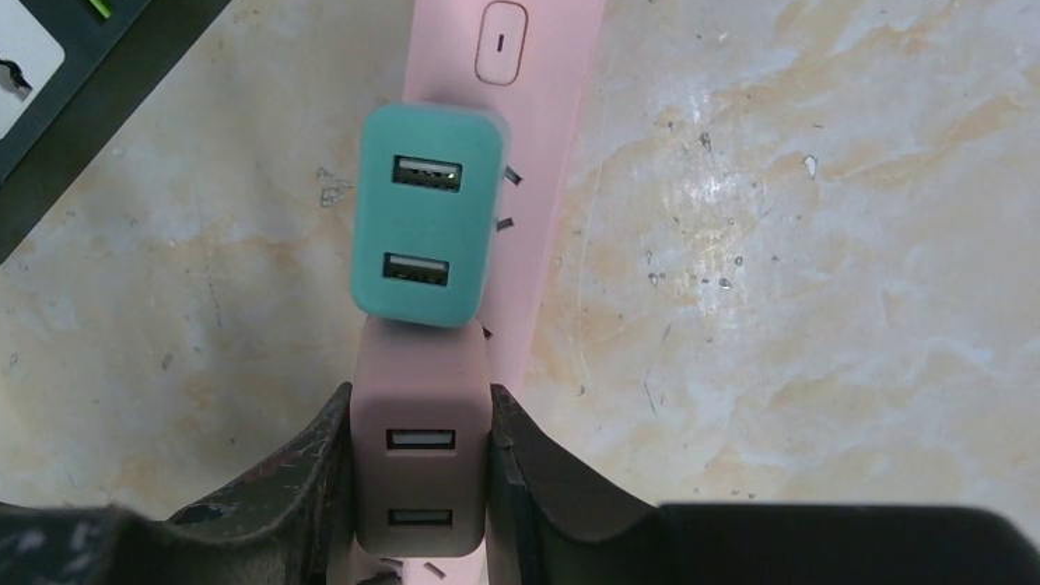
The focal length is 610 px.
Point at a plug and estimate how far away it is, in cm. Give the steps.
Location: (431, 146)
Opposite edges: (419, 323), (436, 106)
Size in pixels = √((436 - 419)² + (323 - 106)²) = 218 px
Physical size ≈ 4.0 cm
Distance from the camera = focal length · physical size / size in pixels = 610 · 4.0 / 218 = 11.2 cm
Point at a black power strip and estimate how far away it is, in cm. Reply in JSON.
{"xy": [11, 60], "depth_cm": 15.8}
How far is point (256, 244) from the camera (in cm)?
19.5
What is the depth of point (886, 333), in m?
0.180
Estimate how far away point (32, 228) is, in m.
0.201
